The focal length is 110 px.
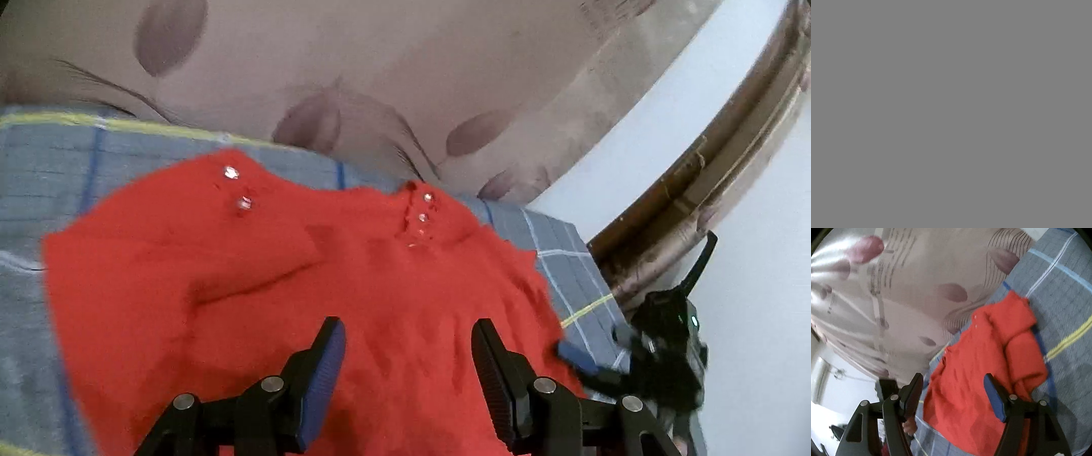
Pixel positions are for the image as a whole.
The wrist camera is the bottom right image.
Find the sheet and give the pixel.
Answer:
(1071, 313)

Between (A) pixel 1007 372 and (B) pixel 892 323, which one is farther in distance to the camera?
(B) pixel 892 323

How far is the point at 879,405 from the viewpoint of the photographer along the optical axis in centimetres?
6.5

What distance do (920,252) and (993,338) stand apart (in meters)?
0.230

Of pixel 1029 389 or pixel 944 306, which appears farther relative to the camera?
pixel 944 306

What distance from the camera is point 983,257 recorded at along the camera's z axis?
184mm

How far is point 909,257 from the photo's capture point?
7.29 inches

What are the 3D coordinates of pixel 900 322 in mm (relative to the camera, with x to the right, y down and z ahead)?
(-196, -77, 401)

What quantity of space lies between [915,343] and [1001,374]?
1.518 feet

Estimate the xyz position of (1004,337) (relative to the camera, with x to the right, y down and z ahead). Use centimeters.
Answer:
(7.1, -0.7, 14.0)

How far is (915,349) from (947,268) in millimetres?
433

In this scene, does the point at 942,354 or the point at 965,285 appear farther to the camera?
the point at 942,354

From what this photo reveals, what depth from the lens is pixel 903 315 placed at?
36.1 cm

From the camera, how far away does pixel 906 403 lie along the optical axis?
69 millimetres

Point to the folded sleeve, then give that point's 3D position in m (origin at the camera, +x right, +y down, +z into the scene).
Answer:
[1021,330], at (0.084, -0.015, 0.115)

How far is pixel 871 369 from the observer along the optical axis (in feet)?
2.776

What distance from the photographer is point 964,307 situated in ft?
1.002

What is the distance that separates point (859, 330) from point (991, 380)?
66.6cm

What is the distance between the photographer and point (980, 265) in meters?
0.201
